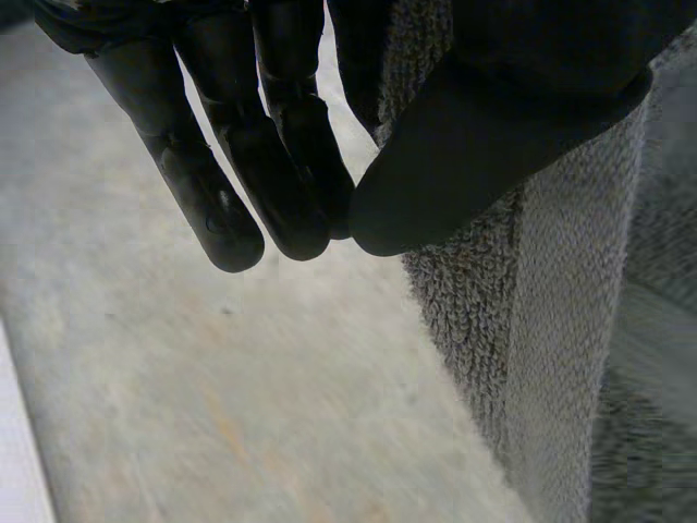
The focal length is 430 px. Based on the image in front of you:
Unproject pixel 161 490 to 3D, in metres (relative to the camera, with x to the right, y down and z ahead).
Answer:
(-0.230, 0.277, 0.519)

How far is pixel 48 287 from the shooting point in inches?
26.53

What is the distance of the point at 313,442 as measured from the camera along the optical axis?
52.4cm

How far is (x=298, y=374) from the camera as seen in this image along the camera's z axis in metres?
0.57

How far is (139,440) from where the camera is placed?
21.65 inches

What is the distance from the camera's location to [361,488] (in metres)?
0.49

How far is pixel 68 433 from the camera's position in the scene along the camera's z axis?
22.25 inches

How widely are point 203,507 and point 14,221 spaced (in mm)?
599

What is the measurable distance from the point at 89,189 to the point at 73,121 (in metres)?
0.20

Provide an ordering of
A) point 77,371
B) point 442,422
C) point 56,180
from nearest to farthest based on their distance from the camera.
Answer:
1. point 442,422
2. point 77,371
3. point 56,180

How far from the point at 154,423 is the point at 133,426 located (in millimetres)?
28

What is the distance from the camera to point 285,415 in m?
0.54

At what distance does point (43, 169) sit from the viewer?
0.80m

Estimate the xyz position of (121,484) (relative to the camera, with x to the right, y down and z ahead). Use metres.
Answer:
(-0.284, 0.273, 0.528)

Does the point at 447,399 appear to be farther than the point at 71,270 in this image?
No

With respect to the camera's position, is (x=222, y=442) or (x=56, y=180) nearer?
(x=222, y=442)

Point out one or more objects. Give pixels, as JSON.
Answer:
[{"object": "towel", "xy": [545, 327]}]

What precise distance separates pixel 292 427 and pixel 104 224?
18.74 inches
